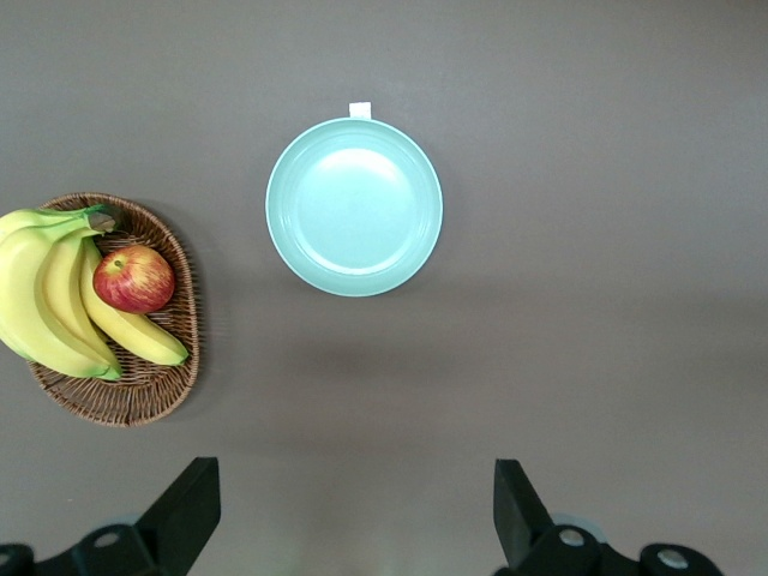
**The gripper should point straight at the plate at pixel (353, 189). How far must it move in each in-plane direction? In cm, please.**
3.0 left / 14.9 up

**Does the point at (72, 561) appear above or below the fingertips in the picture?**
below

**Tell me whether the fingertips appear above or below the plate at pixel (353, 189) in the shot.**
below

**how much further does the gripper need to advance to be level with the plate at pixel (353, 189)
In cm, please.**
38.4

